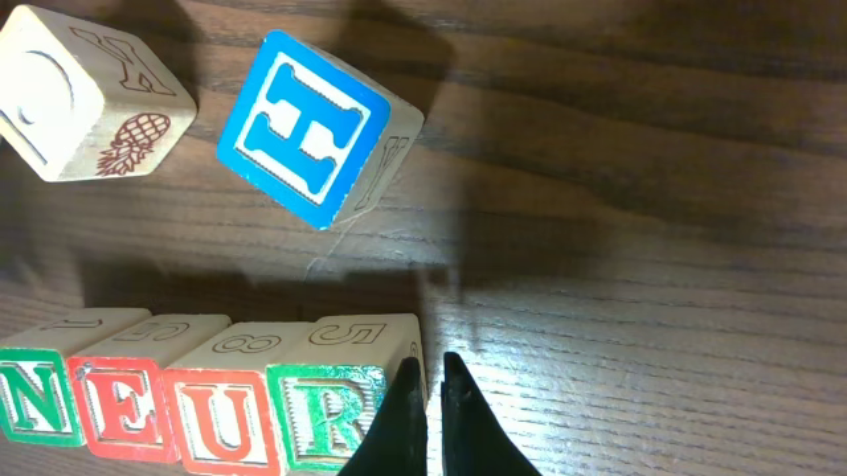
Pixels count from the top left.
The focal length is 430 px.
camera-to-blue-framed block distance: 3.5 in
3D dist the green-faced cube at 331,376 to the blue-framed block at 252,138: 2.1 in
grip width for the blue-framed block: 1.2 in
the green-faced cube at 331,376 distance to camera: 3.8 in
